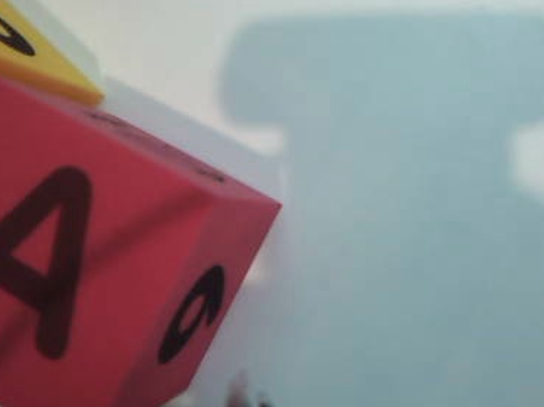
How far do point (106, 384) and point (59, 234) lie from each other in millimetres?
27

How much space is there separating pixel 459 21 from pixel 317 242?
6.3cm

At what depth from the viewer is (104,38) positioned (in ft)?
0.574

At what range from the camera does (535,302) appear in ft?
0.488

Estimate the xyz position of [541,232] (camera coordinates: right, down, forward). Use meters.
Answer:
(0.061, 0.007, 0.149)

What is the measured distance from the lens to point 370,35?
159mm

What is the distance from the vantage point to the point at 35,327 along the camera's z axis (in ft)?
0.395

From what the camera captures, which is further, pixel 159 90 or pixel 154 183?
pixel 159 90

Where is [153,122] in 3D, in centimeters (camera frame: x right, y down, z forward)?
(-3.0, -2.1, 17.1)

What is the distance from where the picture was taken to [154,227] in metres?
0.116

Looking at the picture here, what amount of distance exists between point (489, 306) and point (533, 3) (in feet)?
0.234

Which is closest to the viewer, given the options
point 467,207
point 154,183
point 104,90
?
point 154,183

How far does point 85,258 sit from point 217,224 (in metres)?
0.023

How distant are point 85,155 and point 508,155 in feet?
0.304

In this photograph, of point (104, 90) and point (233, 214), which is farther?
point (104, 90)

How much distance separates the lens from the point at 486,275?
15.1cm

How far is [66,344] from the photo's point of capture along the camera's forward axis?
0.391ft

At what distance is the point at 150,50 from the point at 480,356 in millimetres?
110

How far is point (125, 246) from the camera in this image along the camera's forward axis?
117 millimetres

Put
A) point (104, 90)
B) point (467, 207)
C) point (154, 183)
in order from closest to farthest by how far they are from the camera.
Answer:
1. point (154, 183)
2. point (467, 207)
3. point (104, 90)

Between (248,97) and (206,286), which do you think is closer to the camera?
(206,286)

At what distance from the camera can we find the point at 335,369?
0.522ft

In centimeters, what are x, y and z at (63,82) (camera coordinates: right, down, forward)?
(-4.7, -2.8, 15.4)
